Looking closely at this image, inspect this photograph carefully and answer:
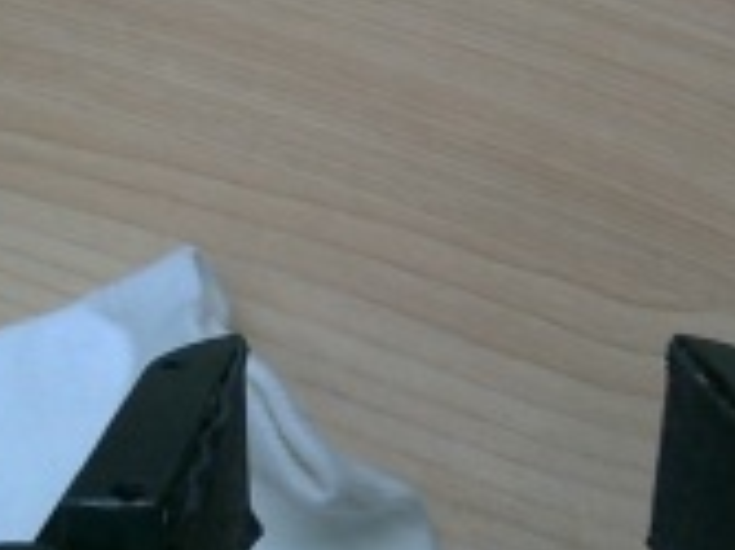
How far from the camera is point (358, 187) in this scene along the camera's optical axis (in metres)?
0.187

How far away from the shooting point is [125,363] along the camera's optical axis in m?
0.160

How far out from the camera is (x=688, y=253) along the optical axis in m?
0.175

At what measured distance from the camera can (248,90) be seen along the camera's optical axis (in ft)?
0.672

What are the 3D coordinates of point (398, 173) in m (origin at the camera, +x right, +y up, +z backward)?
(0.006, 0.019, -0.189)

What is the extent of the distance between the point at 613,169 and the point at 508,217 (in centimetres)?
2.4

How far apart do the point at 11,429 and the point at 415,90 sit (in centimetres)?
10.5

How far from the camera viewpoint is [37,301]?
0.173 meters

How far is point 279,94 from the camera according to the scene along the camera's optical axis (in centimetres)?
20.4

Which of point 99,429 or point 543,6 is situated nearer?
point 99,429

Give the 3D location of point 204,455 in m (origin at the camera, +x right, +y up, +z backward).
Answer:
(-0.014, -0.015, -0.080)

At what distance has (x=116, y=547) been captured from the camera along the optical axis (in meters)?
0.069

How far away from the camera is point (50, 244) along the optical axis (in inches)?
7.12

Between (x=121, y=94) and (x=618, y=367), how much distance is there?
4.62 inches

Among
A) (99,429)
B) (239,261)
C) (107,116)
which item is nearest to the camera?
(99,429)

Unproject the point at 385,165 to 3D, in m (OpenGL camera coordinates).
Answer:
(0.004, 0.021, -0.191)

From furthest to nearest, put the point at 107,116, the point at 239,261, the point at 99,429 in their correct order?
the point at 107,116 > the point at 239,261 > the point at 99,429

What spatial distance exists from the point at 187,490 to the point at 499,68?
0.499ft

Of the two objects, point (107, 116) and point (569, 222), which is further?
point (107, 116)

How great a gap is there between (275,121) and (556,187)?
5.9 centimetres

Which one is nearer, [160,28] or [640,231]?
[640,231]

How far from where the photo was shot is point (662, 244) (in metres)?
0.176
